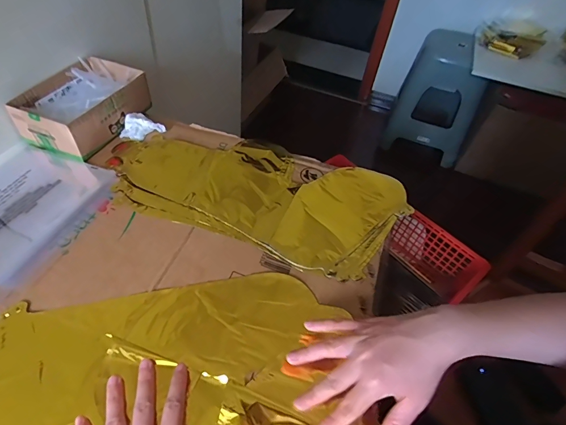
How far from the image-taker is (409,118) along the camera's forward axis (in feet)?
5.948

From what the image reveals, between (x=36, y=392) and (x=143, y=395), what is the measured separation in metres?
0.107

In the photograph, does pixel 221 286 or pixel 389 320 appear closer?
pixel 389 320

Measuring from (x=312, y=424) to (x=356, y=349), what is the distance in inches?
3.14

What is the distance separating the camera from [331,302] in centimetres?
42.7

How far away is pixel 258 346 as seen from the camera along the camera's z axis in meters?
0.385

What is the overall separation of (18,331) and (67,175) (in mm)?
286

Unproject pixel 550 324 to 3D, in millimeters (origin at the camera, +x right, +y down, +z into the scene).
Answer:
(268, 112, 374)

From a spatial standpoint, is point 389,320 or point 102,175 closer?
point 389,320

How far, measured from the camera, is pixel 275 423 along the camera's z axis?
34.0 centimetres

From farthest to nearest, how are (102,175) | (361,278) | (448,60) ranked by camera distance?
(448,60) → (102,175) → (361,278)

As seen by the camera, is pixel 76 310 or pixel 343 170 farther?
pixel 343 170

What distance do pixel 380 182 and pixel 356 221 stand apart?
0.089 m

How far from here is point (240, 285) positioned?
16.77 inches

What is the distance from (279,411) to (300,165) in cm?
35.4

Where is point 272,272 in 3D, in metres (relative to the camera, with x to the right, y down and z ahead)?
(-0.014, 0.074, 0.441)

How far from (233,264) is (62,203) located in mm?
260

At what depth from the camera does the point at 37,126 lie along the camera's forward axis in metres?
0.503

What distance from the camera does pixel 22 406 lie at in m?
0.322

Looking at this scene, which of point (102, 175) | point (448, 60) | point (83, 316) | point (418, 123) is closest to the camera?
point (83, 316)

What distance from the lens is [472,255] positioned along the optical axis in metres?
0.836

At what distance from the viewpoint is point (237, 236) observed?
1.545 ft

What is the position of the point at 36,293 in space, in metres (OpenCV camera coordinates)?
(-0.281, 0.092, 0.389)
